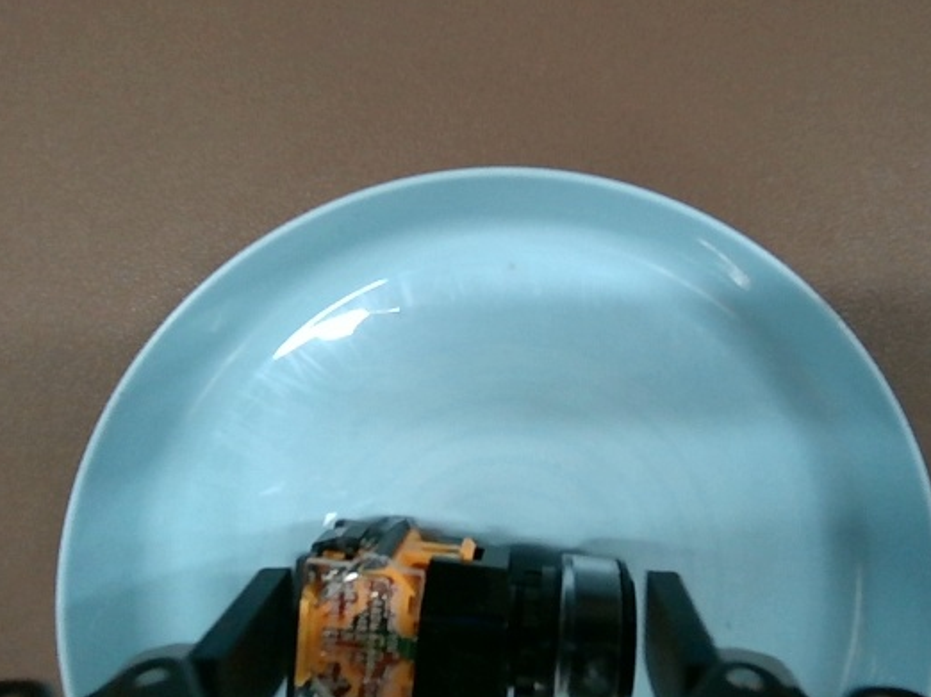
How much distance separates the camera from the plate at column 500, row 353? Approx. 15.3 centimetres
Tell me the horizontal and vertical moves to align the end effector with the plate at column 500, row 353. Right: 0.8 centimetres and up: 6.4 centimetres
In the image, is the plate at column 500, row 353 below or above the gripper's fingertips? Above
